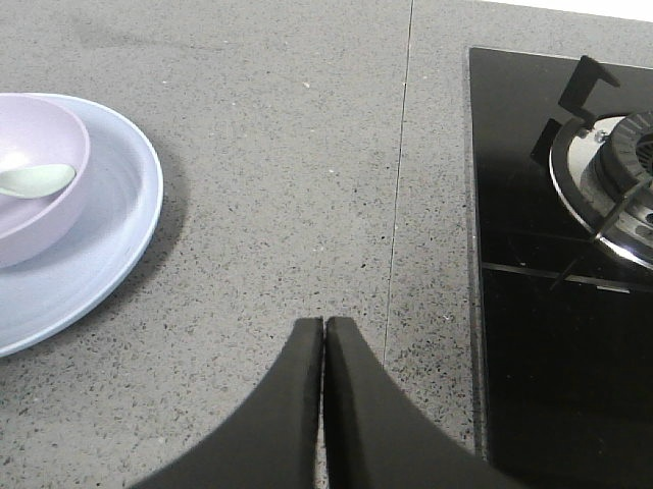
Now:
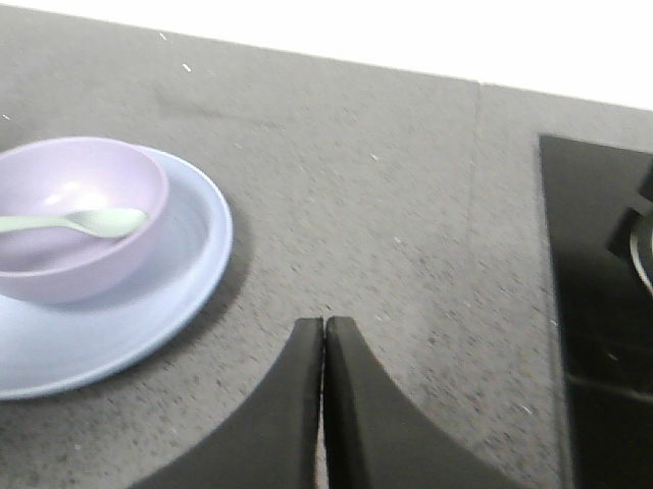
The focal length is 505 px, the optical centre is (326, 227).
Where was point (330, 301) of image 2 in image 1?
[267, 237]
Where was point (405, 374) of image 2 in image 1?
[340, 299]
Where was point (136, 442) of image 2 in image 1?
[92, 389]
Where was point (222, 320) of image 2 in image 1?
[164, 267]
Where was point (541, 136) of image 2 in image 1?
[471, 48]
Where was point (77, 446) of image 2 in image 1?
[35, 399]
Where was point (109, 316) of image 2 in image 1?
[50, 274]
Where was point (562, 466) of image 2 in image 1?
[477, 365]
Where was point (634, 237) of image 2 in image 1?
[551, 149]
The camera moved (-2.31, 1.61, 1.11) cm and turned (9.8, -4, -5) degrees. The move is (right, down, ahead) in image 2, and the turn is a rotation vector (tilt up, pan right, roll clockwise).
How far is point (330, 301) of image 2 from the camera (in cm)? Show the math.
In image 1: (267, 237)
Lens distortion: small
Without the rotation = (267, 237) rotated by (-9.8, 4, 5) degrees = (297, 320)
Parallax in x = 297 - 330 = -33 px
Pixels from centre = 297 - 326 = -29 px
Depth = (focal length * move right - pixels from centre * move ahead) / parallax = (505 * (-2.31) - (-29) * 1.11) / (-33) = (-1166.55 - (-32.19)) / (-33) = -1134.36 / (-33) = 34.4 cm
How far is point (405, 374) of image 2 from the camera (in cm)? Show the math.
In image 1: (340, 299)
Lens distortion: small
Without the rotation = (340, 299) rotated by (-9.8, 4, 5) degrees = (366, 393)
Parallax in x = 366 - 405 = -39 px
Pixels from centre = 366 - 326 = 40 px
Depth = (focal length * move right - pixels from centre * move ahead) / parallax = (505 * (-2.31) - 40 * 1.11) / (-39) = (-1166.55 - 44.4) / (-39) = -1210.95 / (-39) = 31.1 cm
